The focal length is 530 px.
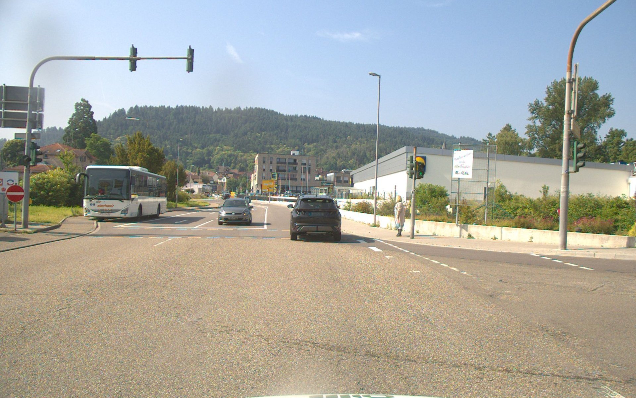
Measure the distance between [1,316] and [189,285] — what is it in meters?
3.08

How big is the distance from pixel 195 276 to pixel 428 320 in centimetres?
501

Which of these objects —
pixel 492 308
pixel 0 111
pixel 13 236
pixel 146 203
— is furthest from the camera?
pixel 146 203

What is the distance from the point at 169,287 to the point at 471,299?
16.4 feet

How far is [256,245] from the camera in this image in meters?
17.2

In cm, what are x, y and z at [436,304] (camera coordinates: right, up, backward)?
(172, -157, -814)

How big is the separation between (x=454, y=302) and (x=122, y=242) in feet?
41.8

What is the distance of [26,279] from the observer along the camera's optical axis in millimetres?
9763

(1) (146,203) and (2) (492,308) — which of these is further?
(1) (146,203)

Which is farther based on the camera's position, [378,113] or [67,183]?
[67,183]

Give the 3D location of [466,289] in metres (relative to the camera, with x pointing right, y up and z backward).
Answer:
(2.57, -1.60, -9.57)

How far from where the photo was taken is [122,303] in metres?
7.72

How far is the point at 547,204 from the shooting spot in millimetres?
40452

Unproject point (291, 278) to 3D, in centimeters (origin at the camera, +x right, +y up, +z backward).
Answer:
(-61, -152, -1035)

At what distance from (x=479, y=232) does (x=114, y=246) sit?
13.3 meters

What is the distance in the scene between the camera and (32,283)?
30.9ft

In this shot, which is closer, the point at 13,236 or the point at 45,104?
the point at 13,236

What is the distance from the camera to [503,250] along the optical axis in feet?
54.1

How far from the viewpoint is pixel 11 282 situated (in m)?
9.38

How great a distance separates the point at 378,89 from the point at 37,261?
2090 centimetres

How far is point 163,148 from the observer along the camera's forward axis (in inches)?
2404

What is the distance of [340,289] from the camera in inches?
363

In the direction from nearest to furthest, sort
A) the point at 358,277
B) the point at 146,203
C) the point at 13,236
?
the point at 358,277 → the point at 13,236 → the point at 146,203
